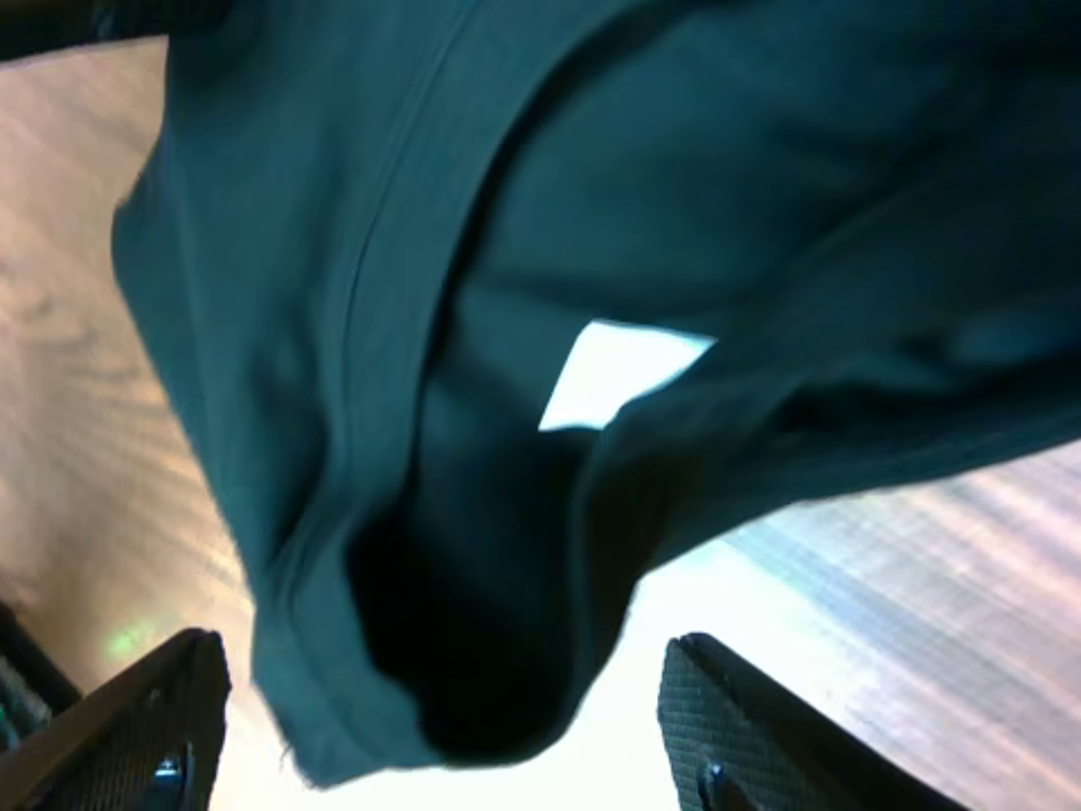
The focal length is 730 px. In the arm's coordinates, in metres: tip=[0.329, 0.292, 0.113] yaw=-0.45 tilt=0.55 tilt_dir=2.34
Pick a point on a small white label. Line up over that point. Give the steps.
Small white label: at (624, 359)
Spot straight below the gripper: (665, 439)
Offset right in the image ≈ -0.010 m
Offset up in the image ≈ 0.023 m
Image right, in the arm's axes = (cos(yaw), sin(yaw)) = (cos(-0.45), sin(-0.45)) = (0.900, -0.435)
Image up, in the arm's axes = (-sin(yaw), cos(yaw)) = (0.435, 0.900)
Move = offset right * image right + offset up * image up = -0.010 * (0.900, -0.435) + 0.023 * (0.435, 0.900) = (0.001, 0.025) m
Target = tip + move = (0.329, 0.292) + (0.001, 0.025) = (0.330, 0.317) m
Length of the move = sqrt(0.001^2 + 0.025^2) = 0.025 m
Lined up already (within 0.02 m)? 0.025 >= 0.02, so no
